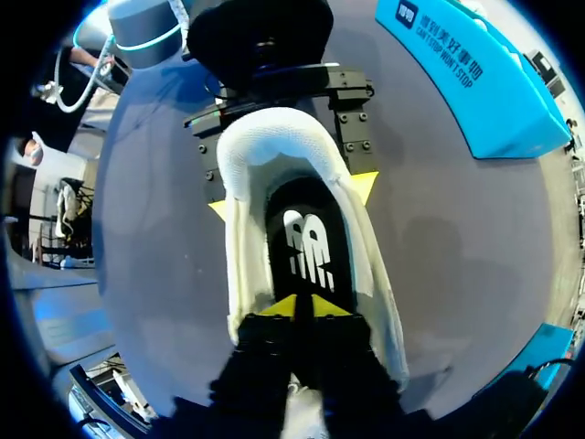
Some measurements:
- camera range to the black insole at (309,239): 12.1 centimetres
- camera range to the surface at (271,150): 6.9 centimetres
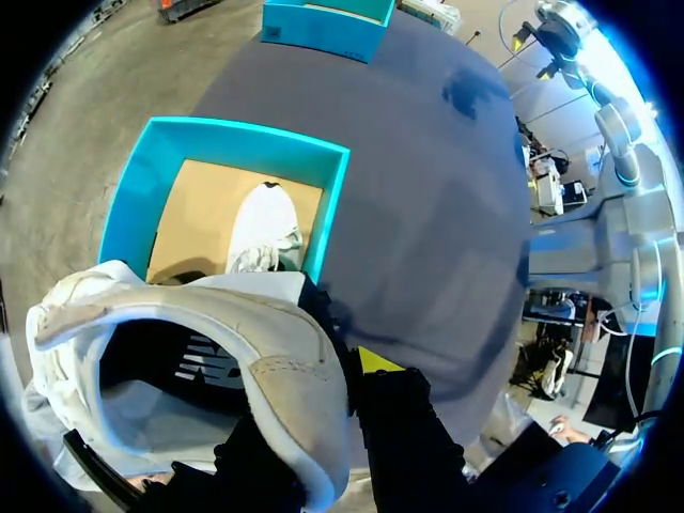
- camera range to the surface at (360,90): 41.4 centimetres
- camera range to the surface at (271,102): 36.6 centimetres
